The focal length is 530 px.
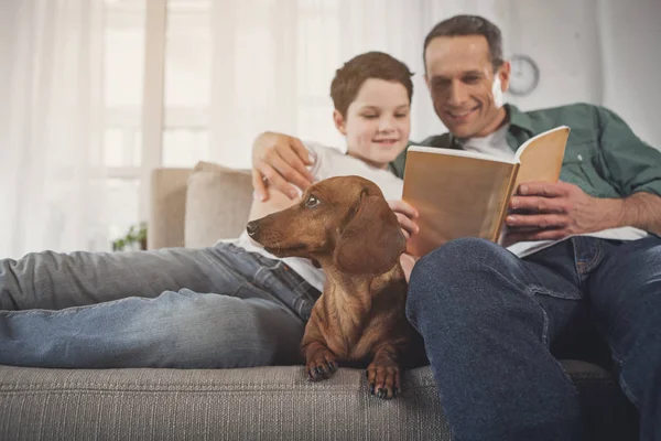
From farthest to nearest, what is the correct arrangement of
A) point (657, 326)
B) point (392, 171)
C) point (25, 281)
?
point (392, 171) > point (25, 281) > point (657, 326)

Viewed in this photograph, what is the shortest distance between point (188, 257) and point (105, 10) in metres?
1.86

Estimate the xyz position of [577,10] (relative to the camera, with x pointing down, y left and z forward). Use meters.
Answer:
(-0.87, -1.03, 2.20)

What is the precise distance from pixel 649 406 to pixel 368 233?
16.2 inches

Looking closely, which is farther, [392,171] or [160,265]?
[392,171]

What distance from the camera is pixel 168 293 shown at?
36.9 inches

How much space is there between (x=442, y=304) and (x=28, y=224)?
2.35m

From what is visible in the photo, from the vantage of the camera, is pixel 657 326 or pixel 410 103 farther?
pixel 410 103

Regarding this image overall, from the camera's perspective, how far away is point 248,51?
2.42 metres

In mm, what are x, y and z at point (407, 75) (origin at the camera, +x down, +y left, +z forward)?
(-396, -209, 1444)

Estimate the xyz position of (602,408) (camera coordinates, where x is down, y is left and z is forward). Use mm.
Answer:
(250, -361, 703)

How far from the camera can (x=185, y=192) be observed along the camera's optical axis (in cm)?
180

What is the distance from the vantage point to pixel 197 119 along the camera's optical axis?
2.56 meters

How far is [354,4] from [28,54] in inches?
60.6

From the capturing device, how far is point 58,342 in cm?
83

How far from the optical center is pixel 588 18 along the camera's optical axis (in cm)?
220

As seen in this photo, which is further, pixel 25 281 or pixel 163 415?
pixel 25 281

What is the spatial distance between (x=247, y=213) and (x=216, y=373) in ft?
2.88

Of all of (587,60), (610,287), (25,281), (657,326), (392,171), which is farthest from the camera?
(587,60)

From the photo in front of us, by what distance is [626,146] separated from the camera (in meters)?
1.32

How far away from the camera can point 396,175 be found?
142 cm

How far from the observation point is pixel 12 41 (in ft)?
8.12

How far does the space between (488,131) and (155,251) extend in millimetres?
926
